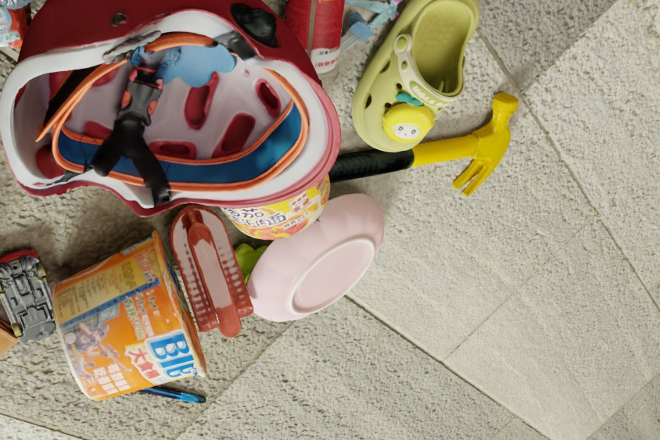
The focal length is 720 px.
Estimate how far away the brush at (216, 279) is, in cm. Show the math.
Edge pixels: (186, 206), (233, 337)
Physical size across the line of sight ≈ 14.4 cm
Apparent size = sqrt((233 - 186)^2 + (337 - 206)^2) = 139 px
Distance from the camera = focal length * physical size / apparent size = 720 * 14.4 / 139 = 74.6 cm
